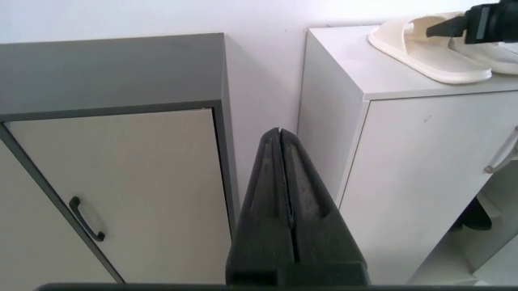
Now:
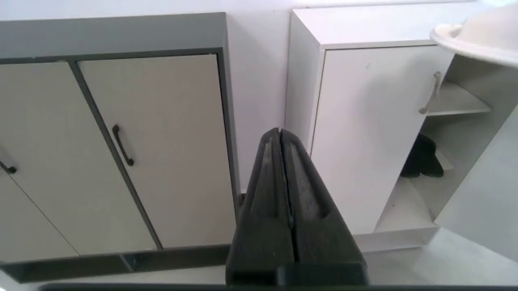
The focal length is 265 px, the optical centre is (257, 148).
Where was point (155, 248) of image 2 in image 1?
out of view
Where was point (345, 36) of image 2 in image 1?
[394, 77]
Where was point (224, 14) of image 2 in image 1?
[222, 35]
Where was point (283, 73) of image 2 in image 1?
[295, 104]
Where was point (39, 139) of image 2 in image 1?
out of view
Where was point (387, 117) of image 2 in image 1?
[440, 176]
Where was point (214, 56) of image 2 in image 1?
[208, 111]
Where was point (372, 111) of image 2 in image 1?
[422, 171]
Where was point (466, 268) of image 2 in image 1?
out of view
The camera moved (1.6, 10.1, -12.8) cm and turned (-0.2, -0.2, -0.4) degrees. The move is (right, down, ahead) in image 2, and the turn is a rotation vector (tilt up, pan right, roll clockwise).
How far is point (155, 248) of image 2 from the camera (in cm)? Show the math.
Match in image 1: out of view, so can't triangulate
Estimated depth: about 73.6 cm
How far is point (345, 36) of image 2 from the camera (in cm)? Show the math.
Match in image 1: (394, 77)
Lens distortion: small
Without the rotation = (394, 77) rotated by (0.2, 0.2, 0.4) degrees = (396, 77)
Parallax in x = 396 - 345 = 51 px
Pixels from centre = 396 - 257 = 139 px
Depth = (focal length * move right - pixels from centre * move ahead) / parallax = (265 * 1.6 - 139 * (-12.8)) / 51 = (424 - (-1779.2)) / 51 = 2203.2 / 51 = 43.2 cm
